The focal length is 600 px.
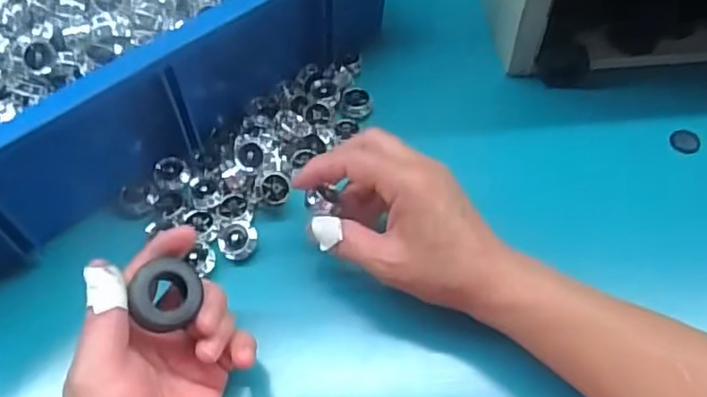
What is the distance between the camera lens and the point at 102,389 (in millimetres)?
283

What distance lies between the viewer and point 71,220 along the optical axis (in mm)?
406

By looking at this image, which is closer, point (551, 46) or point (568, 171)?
point (551, 46)

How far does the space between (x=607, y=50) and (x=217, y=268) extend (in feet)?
1.262

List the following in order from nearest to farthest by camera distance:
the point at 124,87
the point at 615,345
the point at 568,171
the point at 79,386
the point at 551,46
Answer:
1. the point at 79,386
2. the point at 615,345
3. the point at 124,87
4. the point at 551,46
5. the point at 568,171

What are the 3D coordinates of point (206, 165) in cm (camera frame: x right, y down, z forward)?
(-10.5, -2.3, 43.2)

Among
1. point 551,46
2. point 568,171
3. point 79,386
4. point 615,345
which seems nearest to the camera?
point 79,386

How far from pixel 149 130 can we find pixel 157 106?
0.071 feet

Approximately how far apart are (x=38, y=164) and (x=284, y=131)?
16.0 centimetres

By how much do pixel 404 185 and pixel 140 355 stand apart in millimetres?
170

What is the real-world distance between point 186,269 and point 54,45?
18.1cm

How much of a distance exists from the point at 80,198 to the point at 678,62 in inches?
20.00

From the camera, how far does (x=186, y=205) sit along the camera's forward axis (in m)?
0.415

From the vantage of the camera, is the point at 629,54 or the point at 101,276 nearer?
the point at 101,276

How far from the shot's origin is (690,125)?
0.537 m

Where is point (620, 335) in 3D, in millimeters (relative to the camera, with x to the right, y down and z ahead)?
(140, 72, 315)

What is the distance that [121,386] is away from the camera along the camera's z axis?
28.5 centimetres

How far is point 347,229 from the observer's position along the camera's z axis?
36.0cm

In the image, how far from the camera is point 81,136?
360mm

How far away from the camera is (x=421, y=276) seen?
33.4 cm

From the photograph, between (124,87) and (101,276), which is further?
(124,87)

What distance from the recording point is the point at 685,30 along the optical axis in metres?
0.531

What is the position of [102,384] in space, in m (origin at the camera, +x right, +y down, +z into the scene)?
(-0.118, 0.088, 0.283)
